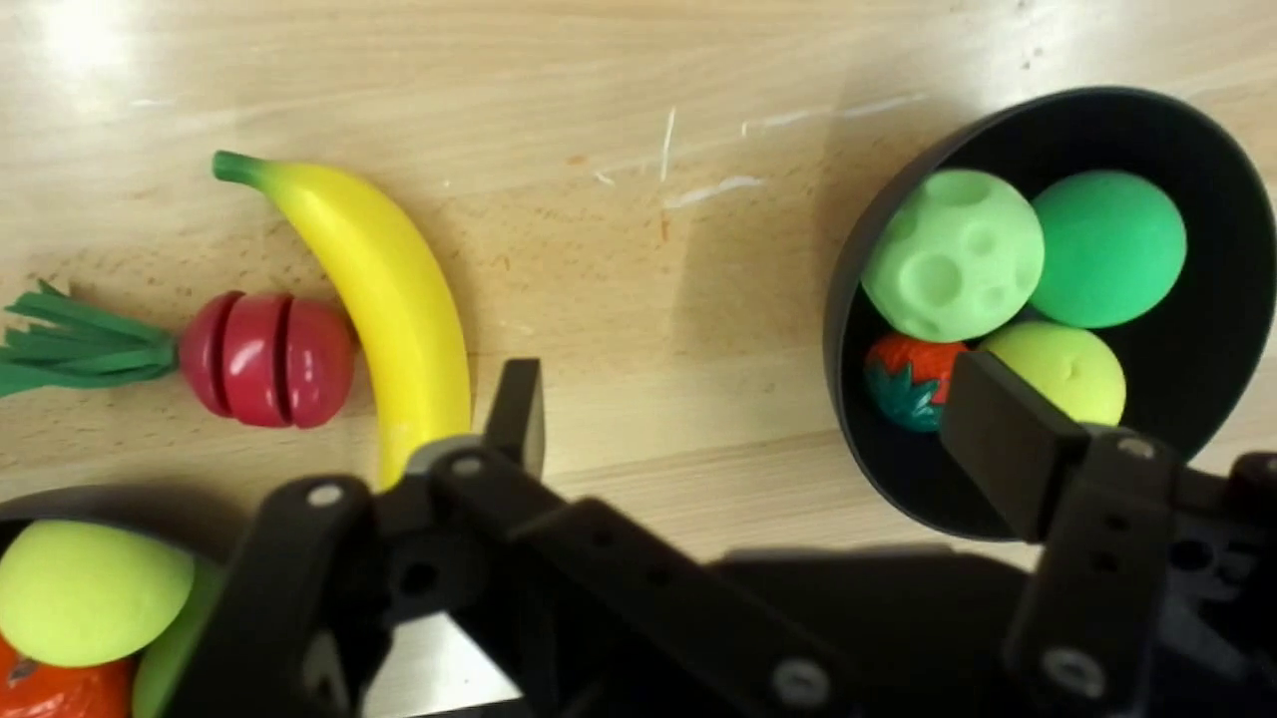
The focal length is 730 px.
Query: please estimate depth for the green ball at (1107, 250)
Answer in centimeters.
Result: 26.7cm
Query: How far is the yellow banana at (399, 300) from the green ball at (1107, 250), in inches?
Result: 10.1in
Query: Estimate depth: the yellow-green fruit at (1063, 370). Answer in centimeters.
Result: 28.3cm
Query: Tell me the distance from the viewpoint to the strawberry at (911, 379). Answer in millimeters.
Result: 293mm
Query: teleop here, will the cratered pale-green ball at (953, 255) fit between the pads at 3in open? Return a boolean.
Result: true
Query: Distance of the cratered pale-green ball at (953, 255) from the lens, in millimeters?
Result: 257mm
